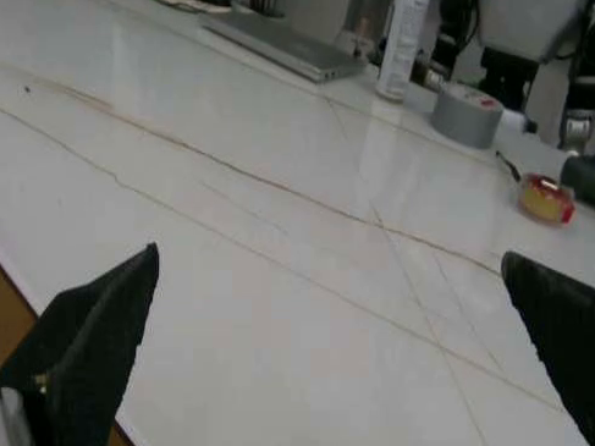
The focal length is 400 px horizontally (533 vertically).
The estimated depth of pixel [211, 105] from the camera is 53 centimetres.
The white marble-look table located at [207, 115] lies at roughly 51 centimetres from the camera.
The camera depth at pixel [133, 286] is 10 centimetres.
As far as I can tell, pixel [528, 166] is 62 centimetres from the camera.
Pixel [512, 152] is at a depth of 66 centimetres.
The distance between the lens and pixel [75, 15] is 71 centimetres.
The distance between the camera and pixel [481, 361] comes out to 29 centimetres.
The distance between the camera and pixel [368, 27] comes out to 205 centimetres.
